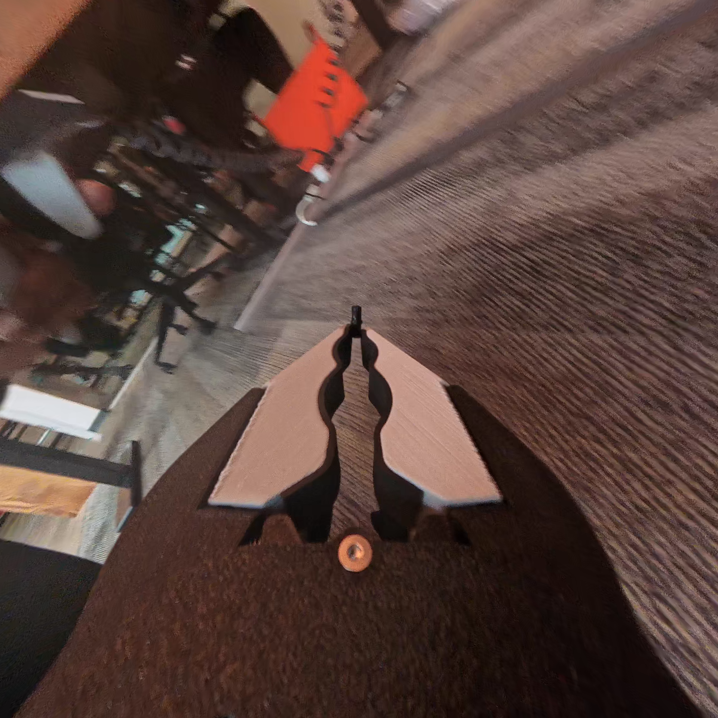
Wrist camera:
the point at <154, 84> camera distance (inches) ... 33.8
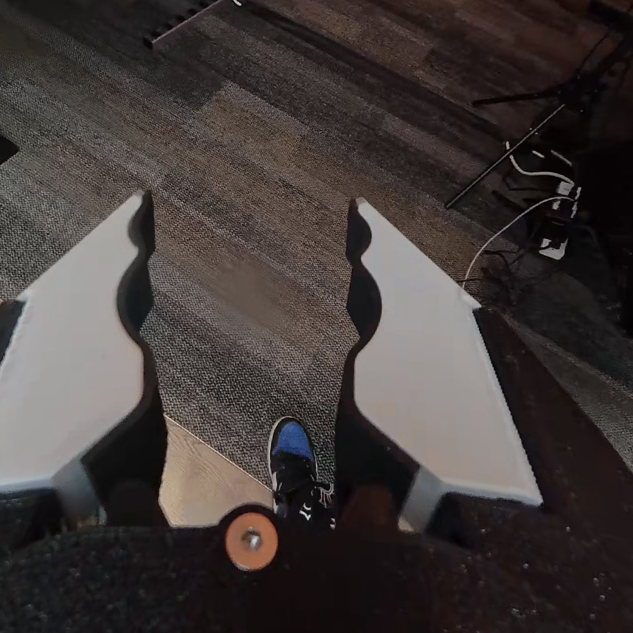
the point at <592, 283> camera distance (inches) ... 59.8
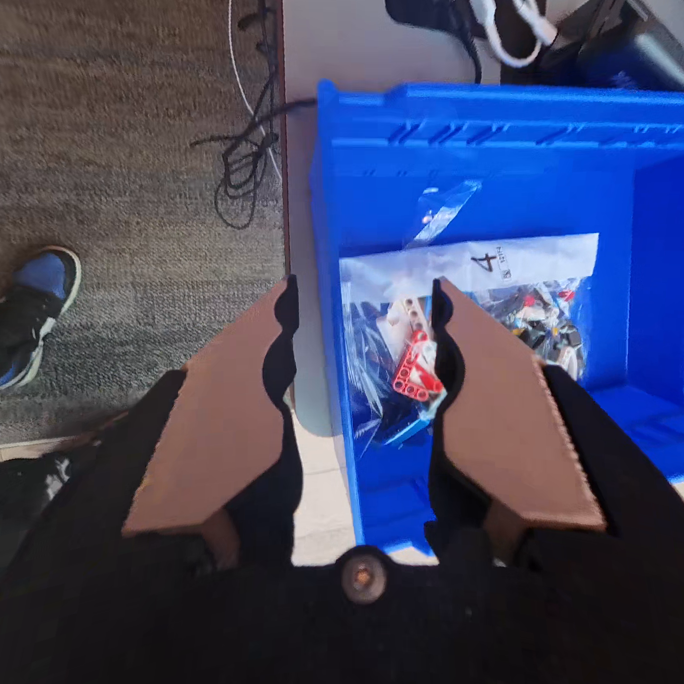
the point at <543, 60> camera distance (inches) ... 10.1
